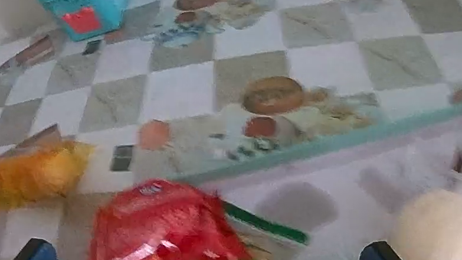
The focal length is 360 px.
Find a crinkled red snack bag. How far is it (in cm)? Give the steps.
Location: (160, 229)
Edges: (91, 242), (224, 216)
Apparent size = √((224 − 91)² + (242 − 216)²) = 136 px
Actual size ≈ 7.9 cm
Distance from the camera = focal length × actual size ÷ apparent size = 360 × 7.9 ÷ 136 = 20.9 cm
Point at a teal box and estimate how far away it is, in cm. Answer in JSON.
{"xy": [85, 0], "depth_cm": 35.9}
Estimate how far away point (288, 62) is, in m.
0.306
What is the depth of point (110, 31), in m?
0.407
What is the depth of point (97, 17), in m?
0.385
